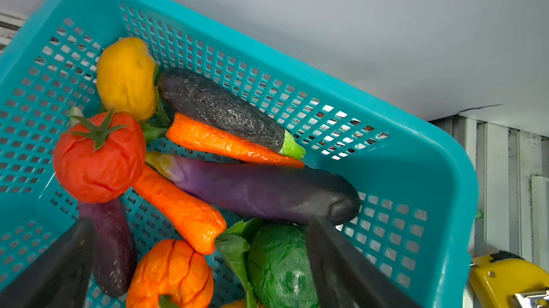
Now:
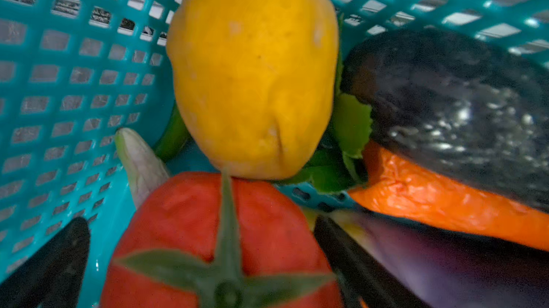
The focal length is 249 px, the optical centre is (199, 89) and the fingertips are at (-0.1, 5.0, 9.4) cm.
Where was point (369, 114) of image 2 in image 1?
[158, 90]
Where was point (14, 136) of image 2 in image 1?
[25, 103]
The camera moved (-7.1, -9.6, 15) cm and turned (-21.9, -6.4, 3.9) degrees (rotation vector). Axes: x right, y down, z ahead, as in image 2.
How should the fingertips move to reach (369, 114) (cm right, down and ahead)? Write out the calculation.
Same point in image 1: (158, 90)
Lens distortion: small
Corrected for the turn = (158, 90) rotated by (21.9, 6.4, -3.9) degrees = (181, -7)
Shift in x = 181 − 369 = -188 px
Pixels from centre = 181 − 199 = -18 px
Depth = (focal length × move right − pixels from centre × move ahead) / shift = (249 × (-7.1) − (-18) × 15) / (-188) = (-1767.9 − (-270)) / (-188) = -1497.9 / (-188) = 8.0 cm
Right of the camera = (x − centre x) × depth / focal length = (369 − 199) × 8.0 / 249 = 5.5 cm
Down from the camera = (y − centre y) × depth / focal length = (114 − 89) × 8.0 / 249 = 0.8 cm
From the fingertips = (right, down, depth) − fingertips = (5.5, 0.8, 8.0) − (-0.1, 5.0, 9.4) = (5.6, -4.2, -1.4) cm
Between the fingers? no
